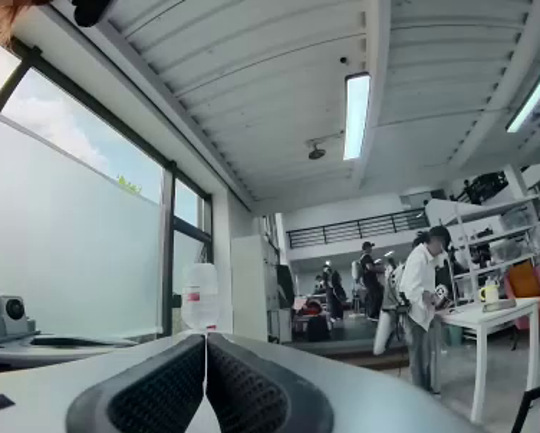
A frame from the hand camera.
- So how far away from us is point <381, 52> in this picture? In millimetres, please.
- 1538 millimetres
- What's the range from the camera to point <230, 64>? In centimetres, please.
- 165.2 centimetres
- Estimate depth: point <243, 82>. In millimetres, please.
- 1859 millimetres
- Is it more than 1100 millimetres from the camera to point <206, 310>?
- yep
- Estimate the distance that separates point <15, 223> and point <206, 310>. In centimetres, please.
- 132.4 centimetres
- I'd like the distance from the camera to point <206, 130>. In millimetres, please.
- 2336 millimetres
